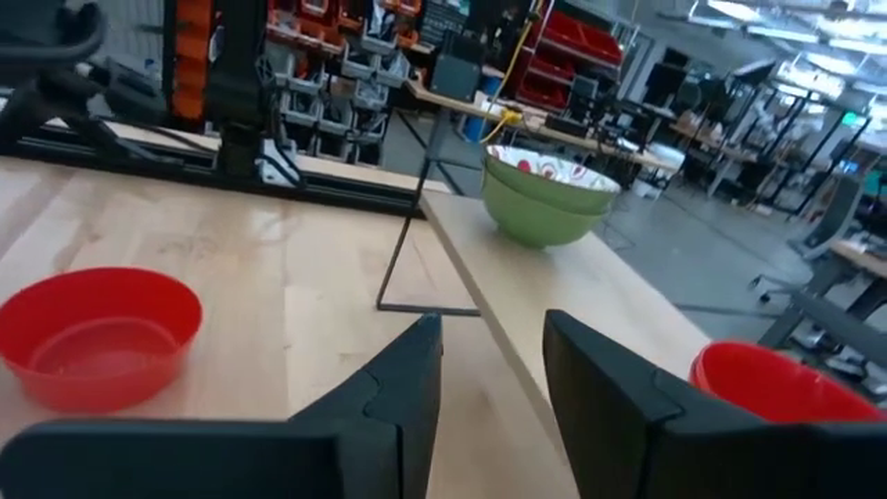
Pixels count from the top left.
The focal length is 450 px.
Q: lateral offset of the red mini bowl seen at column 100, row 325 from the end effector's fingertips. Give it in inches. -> Something like 11 in to the left.
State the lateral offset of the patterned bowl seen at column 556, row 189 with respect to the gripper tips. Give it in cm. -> Approximately 7 cm to the right.
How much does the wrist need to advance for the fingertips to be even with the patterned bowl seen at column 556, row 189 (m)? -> 0.22 m in the pointing direction.
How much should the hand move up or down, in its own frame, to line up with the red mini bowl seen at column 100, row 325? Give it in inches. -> The gripper should go 5 in down.
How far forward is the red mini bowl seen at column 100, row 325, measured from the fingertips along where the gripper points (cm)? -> 22 cm ahead.
